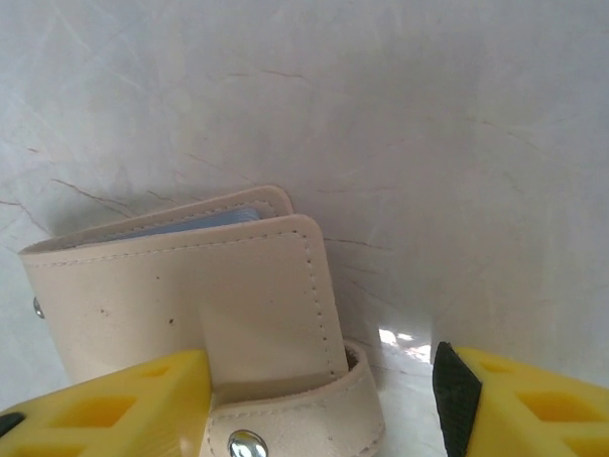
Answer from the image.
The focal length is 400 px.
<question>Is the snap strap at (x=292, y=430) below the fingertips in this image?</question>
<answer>yes</answer>
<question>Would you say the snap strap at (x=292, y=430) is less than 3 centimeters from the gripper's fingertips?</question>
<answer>yes</answer>
